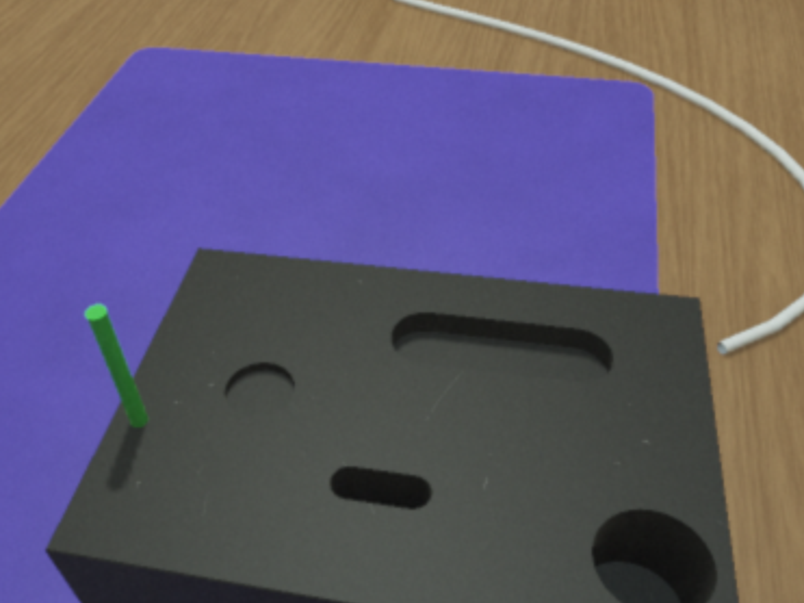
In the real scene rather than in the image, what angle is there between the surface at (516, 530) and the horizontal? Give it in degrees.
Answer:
Approximately 0°
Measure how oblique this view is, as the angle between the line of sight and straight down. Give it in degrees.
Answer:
Approximately 46°
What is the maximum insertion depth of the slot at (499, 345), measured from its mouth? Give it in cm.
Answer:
Approximately 1 cm
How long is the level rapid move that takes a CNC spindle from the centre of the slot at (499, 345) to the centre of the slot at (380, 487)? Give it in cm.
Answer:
Approximately 7 cm
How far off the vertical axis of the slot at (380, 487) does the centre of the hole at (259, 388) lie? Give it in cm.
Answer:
Approximately 6 cm
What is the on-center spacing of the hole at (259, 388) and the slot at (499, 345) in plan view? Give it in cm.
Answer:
Approximately 9 cm
